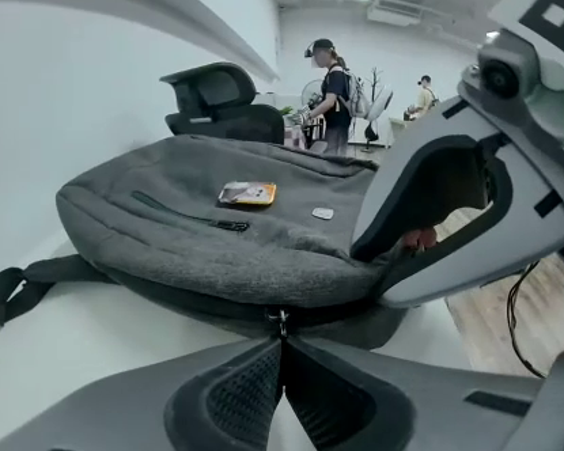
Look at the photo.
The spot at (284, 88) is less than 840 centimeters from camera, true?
yep
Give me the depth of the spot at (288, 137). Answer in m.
1.617 meters
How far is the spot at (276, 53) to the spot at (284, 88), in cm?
76.9 centimeters
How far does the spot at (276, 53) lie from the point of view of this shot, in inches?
127.5 inches
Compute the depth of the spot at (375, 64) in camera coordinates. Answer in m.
3.435 meters
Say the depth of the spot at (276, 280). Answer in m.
0.113 meters
